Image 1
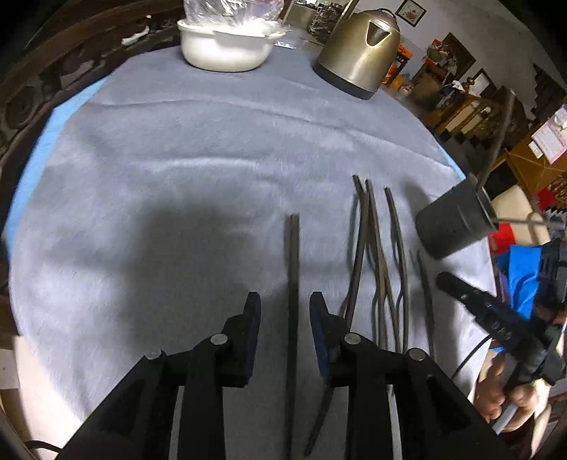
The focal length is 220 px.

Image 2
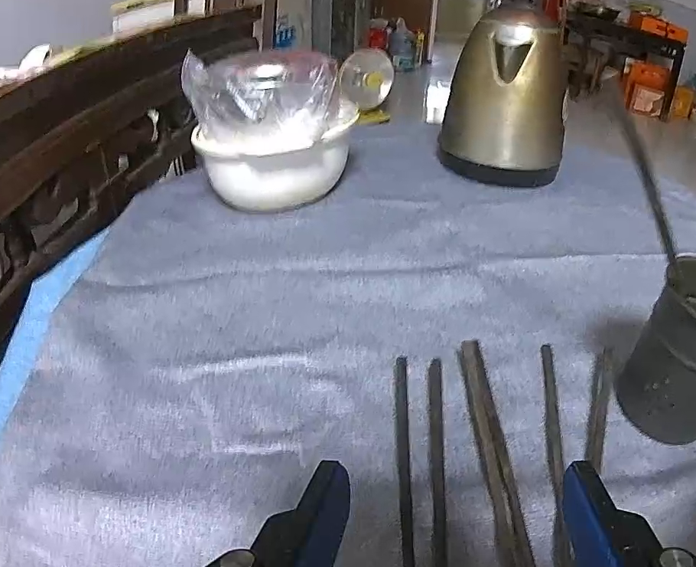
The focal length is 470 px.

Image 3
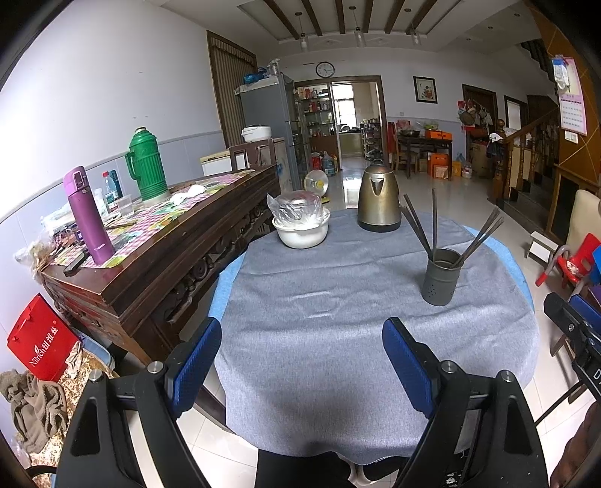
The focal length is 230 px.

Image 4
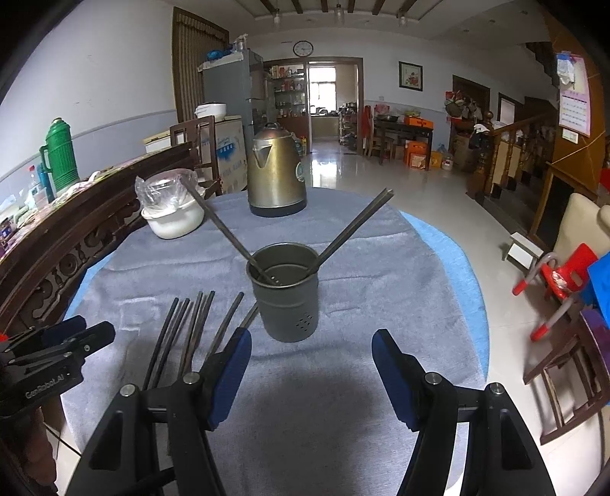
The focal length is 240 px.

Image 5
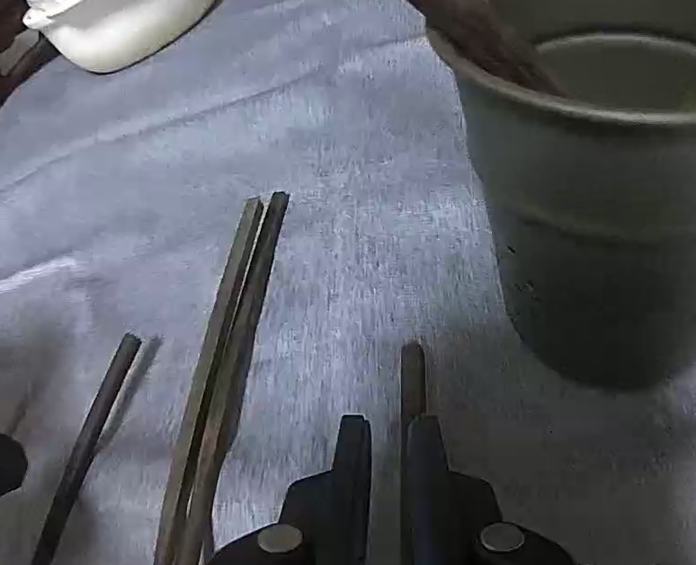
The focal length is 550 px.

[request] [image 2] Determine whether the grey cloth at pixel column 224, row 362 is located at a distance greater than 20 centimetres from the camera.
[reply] yes
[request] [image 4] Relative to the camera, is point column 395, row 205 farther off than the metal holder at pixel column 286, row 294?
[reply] yes
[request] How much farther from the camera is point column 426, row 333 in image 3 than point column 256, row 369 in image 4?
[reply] 11.9 centimetres
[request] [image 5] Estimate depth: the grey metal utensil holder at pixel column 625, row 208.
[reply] 8.4 centimetres
